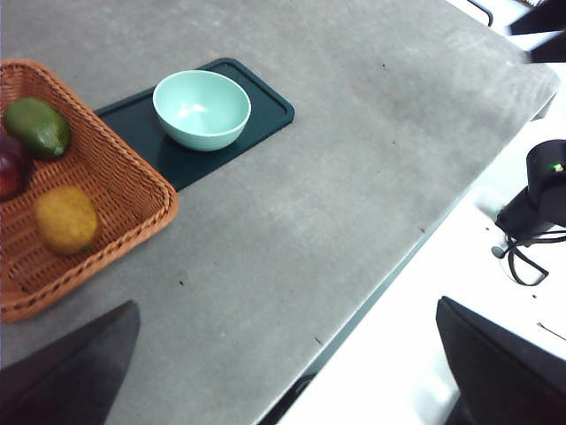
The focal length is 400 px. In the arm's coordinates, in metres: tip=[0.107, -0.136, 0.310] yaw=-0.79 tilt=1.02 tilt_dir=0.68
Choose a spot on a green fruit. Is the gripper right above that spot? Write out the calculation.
Green fruit: at (38, 127)
Going straight down, the gripper lands: below the picture
Error right in the picture: about -0.241 m
Error up in the picture: about 0.288 m
Picture right, in the arm's axes = (cos(yaw), sin(yaw)) = (cos(-0.79), sin(-0.79)) = (0.704, -0.710)
Picture up, in the arm's axes = (-sin(yaw), cos(yaw)) = (0.710, 0.704)
Move = error right * picture right + error up * picture up = -0.241 * (0.704, -0.710) + 0.288 * (0.710, 0.704) = (0.035, 0.374) m
New position = tip + move = (0.107, -0.136) + (0.035, 0.374) = (0.142, 0.238) m
Distance to move = sqrt(0.035^2 + 0.374^2) = 0.376 m
Lined up (within 0.02 m)? 0.376 >= 0.02, so no
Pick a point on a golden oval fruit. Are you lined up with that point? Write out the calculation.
Golden oval fruit: at (66, 219)
Going straight down, the gripper lands: below the picture
Error right in the picture: about -0.180 m
Error up in the picture: about 0.180 m
Picture right, in the arm's axes = (cos(yaw), sin(yaw)) = (cos(-0.79), sin(-0.79)) = (0.704, -0.710)
Picture up, in the arm's axes = (-sin(yaw), cos(yaw)) = (0.710, 0.704)
Move = error right * picture right + error up * picture up = -0.180 * (0.704, -0.710) + 0.180 * (0.710, 0.704) = (0.001, 0.255) m
New position = tip + move = (0.107, -0.136) + (0.001, 0.255) = (0.108, 0.119) m
Distance to move = sqrt(0.001^2 + 0.255^2) = 0.255 m
Lined up (within 0.02 m)? 0.255 >= 0.02, so no
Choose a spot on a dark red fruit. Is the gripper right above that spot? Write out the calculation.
Dark red fruit: at (11, 167)
Going straight down, the gripper lands: below the picture
Error right in the picture: about -0.249 m
Error up in the picture: about 0.233 m
Picture right, in the arm's axes = (cos(yaw), sin(yaw)) = (cos(-0.79), sin(-0.79)) = (0.704, -0.710)
Picture up, in the arm's axes = (-sin(yaw), cos(yaw)) = (0.710, 0.704)
Move = error right * picture right + error up * picture up = -0.249 * (0.704, -0.710) + 0.233 * (0.710, 0.704) = (-0.010, 0.341) m
New position = tip + move = (0.107, -0.136) + (-0.010, 0.341) = (0.097, 0.205) m
Distance to move = sqrt((-0.010)^2 + 0.341^2) = 0.341 m
Lined up (within 0.02 m)? 0.341 >= 0.02, so no
